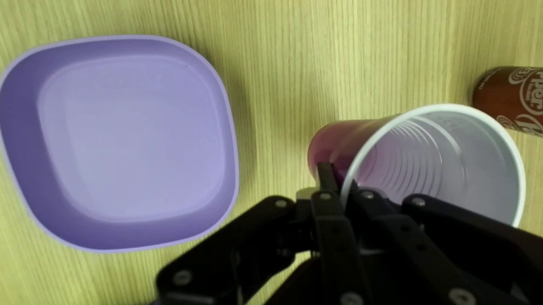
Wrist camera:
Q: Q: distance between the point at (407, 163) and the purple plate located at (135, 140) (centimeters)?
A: 23.1 cm
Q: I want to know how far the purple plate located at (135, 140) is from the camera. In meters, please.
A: 0.284 m
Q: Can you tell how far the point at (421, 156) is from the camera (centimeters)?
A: 20.7 cm
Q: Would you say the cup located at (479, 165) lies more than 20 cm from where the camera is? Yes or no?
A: No
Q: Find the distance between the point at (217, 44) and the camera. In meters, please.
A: 0.270 m
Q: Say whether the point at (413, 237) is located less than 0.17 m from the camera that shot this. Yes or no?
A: Yes
